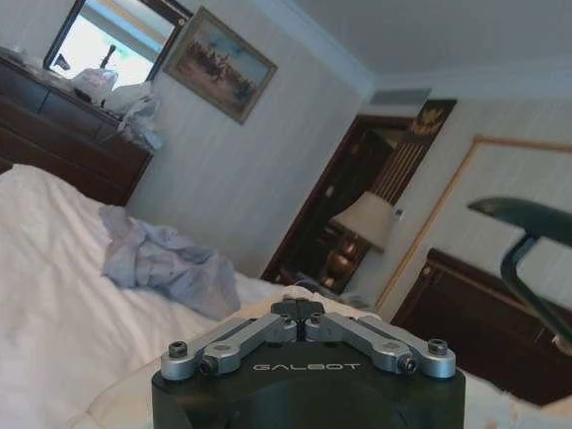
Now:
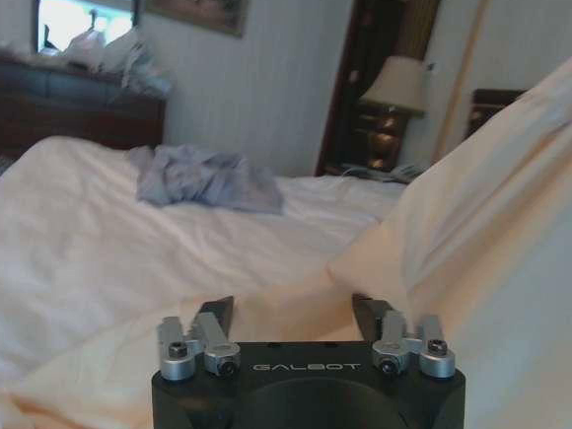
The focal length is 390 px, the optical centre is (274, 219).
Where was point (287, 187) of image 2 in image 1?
[244, 290]
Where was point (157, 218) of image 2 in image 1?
[117, 305]
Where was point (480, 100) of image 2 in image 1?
[434, 258]
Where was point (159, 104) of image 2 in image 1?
[145, 156]
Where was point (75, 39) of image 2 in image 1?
[88, 71]
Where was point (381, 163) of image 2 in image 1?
[332, 282]
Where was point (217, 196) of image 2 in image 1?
[180, 292]
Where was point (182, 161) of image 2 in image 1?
[157, 242]
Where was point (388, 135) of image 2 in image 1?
[346, 259]
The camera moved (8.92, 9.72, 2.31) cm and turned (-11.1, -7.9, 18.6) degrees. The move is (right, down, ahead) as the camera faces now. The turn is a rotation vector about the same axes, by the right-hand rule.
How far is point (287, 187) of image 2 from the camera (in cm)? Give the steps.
In image 1: (244, 290)
Lens distortion: small
Corrected for the turn = (244, 290) rotated by (11.1, 7.9, -18.6) degrees = (309, 212)
Shift in y = 212 - 187 = 25 px
Pixels from centre = 212 - 219 = -7 px
Depth = (focal length * move down - pixels from centre * move ahead) / shift = (390 * 9.72 - (-7) * 2.31) / 25 = (3790.8 - (-16.17)) / 25 = 3806.97 / 25 = 152.3 cm
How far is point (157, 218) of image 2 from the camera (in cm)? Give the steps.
In image 1: (117, 305)
Lens distortion: small
Corrected for the turn = (117, 305) rotated by (11.1, 7.9, -18.6) degrees = (201, 261)
Shift in x = 201 - 157 = 44 px
Pixels from centre = 201 - 274 = -73 px
Depth = (focal length * move right - pixels from centre * move ahead) / shift = (390 * 8.92 - (-73) * 2.31) / 44 = (3478.8 - (-168.63)) / 44 = 3647.43 / 44 = 82.9 cm
